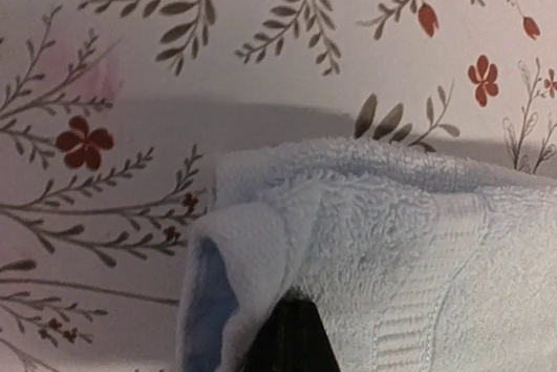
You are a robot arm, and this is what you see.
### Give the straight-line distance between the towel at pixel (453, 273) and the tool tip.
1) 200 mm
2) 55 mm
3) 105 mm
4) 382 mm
2

